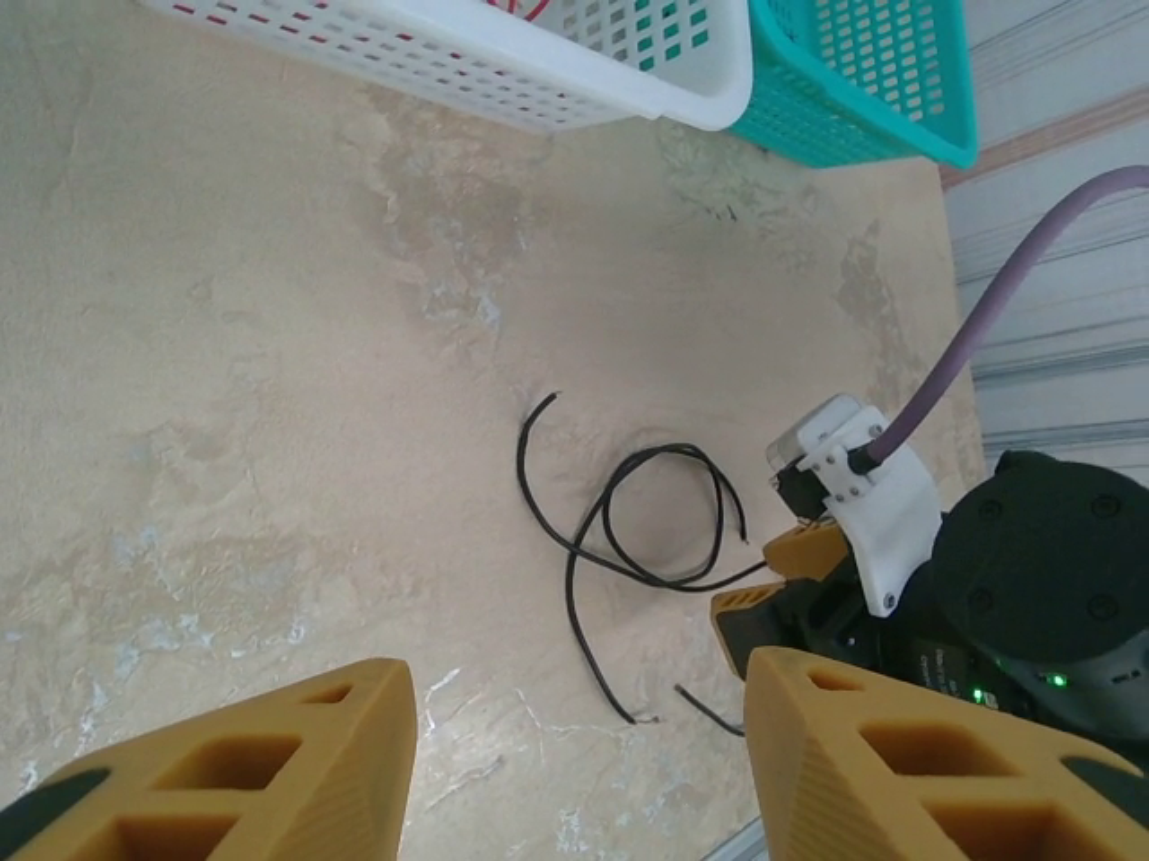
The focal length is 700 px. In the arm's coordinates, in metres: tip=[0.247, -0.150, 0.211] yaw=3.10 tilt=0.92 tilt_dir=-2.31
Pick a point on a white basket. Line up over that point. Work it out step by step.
White basket: at (593, 61)
Where the gripper would land: (207, 608)
Gap right in the image ≈ 0.078 m
Gap up in the image ≈ 0.187 m
Image right, in the arm's axes = (cos(yaw), sin(yaw)) = (cos(3.10), sin(3.10)) = (-0.999, 0.042)
Image up, in the arm's axes = (-sin(yaw), cos(yaw)) = (-0.042, -0.999)
Move = gap right × image right + gap up × image up = 0.078 × (-0.999, 0.042) + 0.187 × (-0.042, -0.999) = (-0.086, -0.184) m
Target = tip + move = (0.247, -0.150) + (-0.086, -0.184) = (0.161, -0.334) m
Length of the move = √((-0.086)² + (-0.184)²) = 0.203 m
Lined up before moving (within 0.02 m)? 0.203 ≥ 0.02, so no
